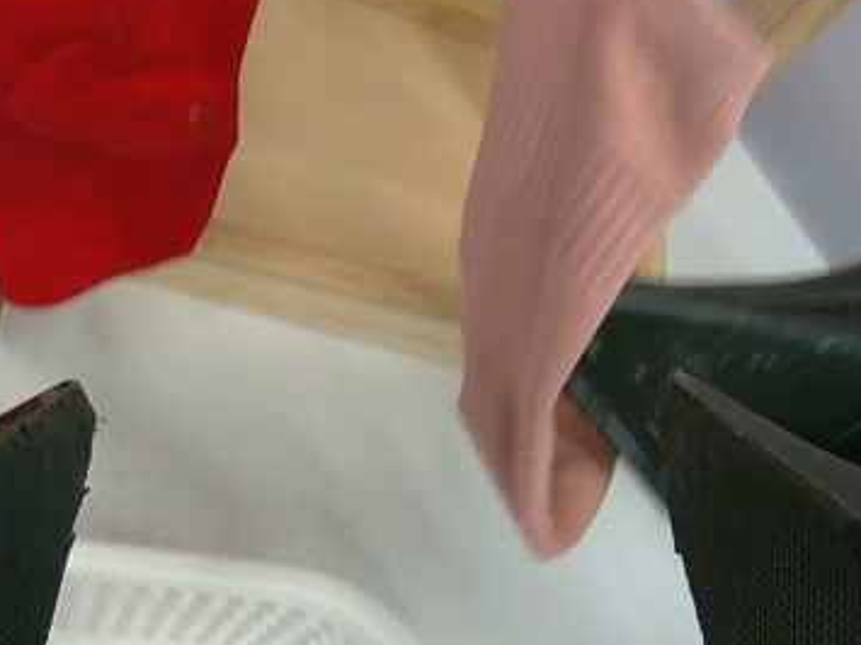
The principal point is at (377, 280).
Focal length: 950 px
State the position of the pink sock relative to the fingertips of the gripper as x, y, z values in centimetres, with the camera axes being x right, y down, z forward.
(4.0, -4.0, 1.7)
